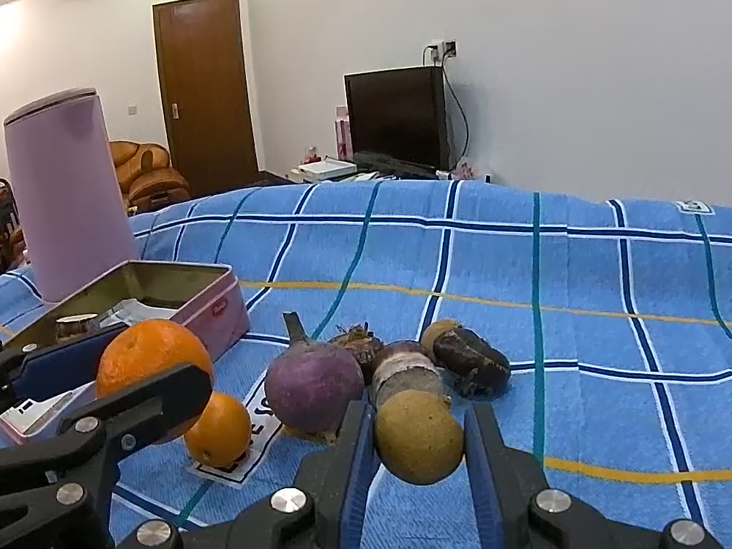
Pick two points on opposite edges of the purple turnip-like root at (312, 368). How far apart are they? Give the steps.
Physical span ≈ 4.9 cm
Edge pixels: (279, 420), (331, 340)
Apparent span = √((331 - 279)² + (420 - 340)²) = 95 px
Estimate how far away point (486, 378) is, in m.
0.234
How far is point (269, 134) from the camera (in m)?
3.838
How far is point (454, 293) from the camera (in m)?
0.349
